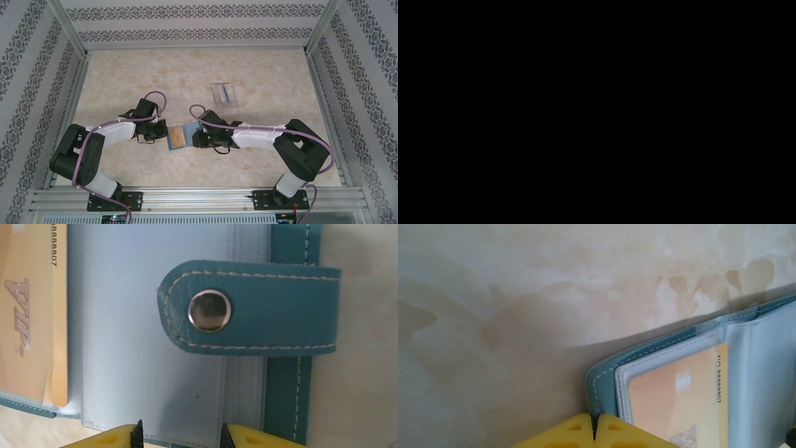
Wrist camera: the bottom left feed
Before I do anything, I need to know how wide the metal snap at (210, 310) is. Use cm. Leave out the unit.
1.0
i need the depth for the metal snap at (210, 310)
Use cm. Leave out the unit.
7.1
